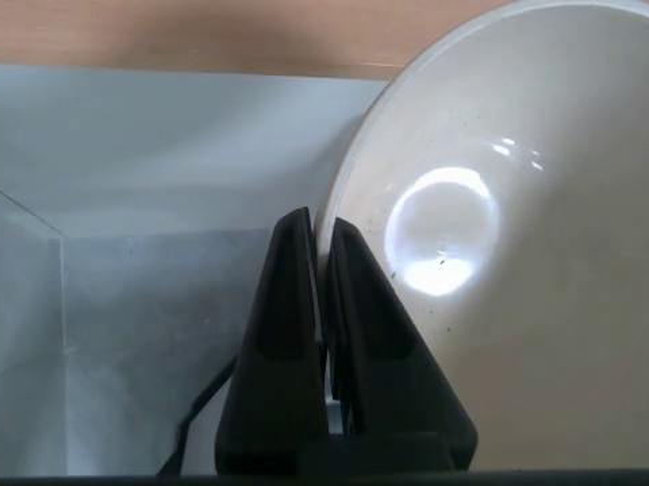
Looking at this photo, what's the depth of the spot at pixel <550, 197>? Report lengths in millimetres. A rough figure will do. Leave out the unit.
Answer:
175
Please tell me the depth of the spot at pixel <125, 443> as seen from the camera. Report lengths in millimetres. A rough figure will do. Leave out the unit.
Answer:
852
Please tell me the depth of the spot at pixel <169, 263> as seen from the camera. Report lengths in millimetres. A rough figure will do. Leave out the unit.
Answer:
887
